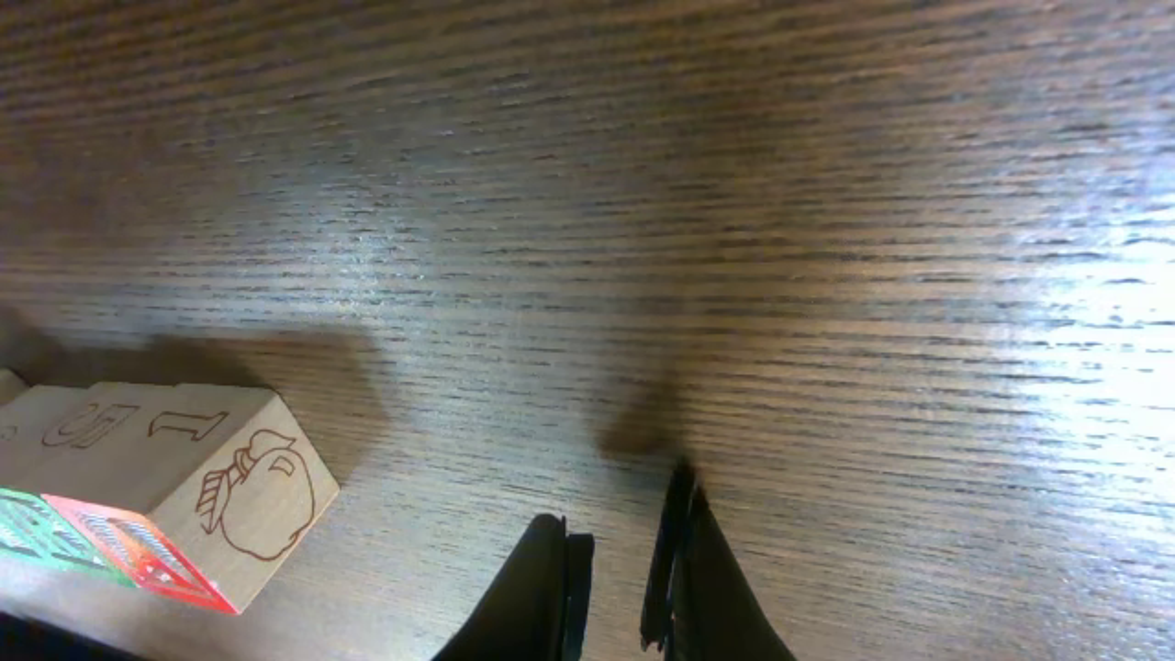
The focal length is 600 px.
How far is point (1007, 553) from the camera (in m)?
0.080
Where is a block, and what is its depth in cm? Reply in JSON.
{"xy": [186, 476], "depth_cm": 10.0}
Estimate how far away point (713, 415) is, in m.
0.083
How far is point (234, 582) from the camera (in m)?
0.107
